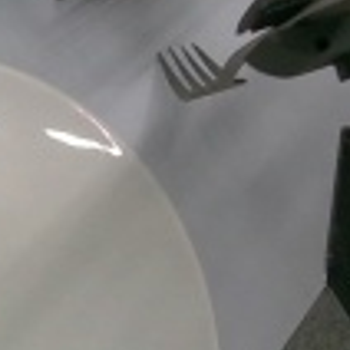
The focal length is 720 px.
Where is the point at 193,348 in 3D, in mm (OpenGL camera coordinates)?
(6, -64, -271)

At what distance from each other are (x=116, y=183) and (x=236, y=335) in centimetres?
9.4

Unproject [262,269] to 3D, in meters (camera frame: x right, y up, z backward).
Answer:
(0.038, -0.042, -0.333)

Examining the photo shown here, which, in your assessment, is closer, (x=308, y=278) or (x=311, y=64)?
(x=311, y=64)

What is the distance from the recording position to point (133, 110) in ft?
1.000

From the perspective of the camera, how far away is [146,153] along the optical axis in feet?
1.003

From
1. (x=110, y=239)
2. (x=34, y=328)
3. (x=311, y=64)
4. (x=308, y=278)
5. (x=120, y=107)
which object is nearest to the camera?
(x=311, y=64)

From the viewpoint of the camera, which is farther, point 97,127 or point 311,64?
point 97,127

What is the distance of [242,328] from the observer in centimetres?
31.7

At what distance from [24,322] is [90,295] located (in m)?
0.028

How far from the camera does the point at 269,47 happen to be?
0.172 m

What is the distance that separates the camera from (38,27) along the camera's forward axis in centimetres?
27.9

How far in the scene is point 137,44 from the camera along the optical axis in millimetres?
311

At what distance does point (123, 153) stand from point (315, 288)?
0.136 m

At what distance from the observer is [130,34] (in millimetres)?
309

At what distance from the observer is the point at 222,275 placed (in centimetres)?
31.7

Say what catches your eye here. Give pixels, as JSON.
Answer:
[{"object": "fork", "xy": [200, 71]}]
